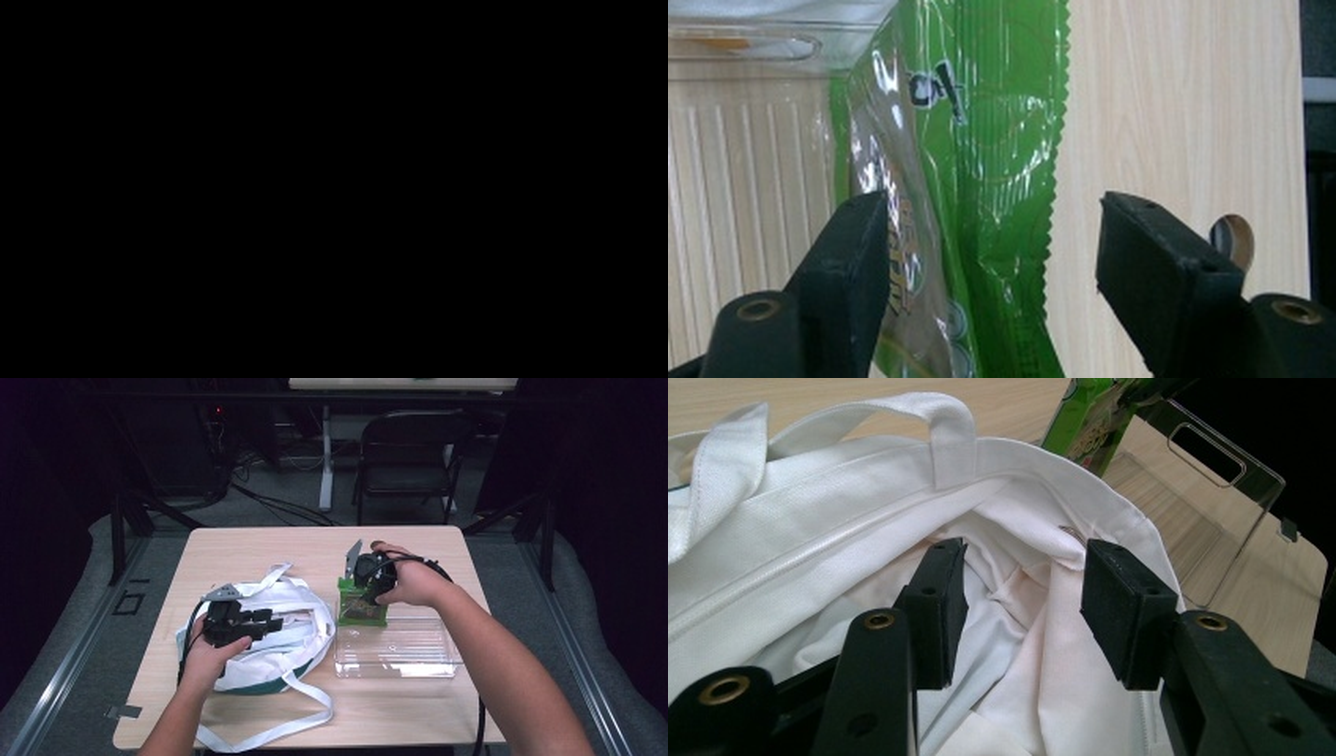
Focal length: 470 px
Relative to the camera, is the point at (729, 93) nearer than the packet at (993, 102)? (Y/N)
=> N
Relative to the camera, is the point at (908, 269) nearer than the point at (1289, 377)? (Y/N)
=> N
Relative to the camera, is the point at (1123, 172) nearer than the point at (963, 262)? (Y/N)
=> N
In this picture, how far from the camera is the point at (1013, 325)? Use mm.
=> Roughly 75 millimeters.
The point at (854, 308) — depth? Use mm.
=> Close to 71 millimeters.
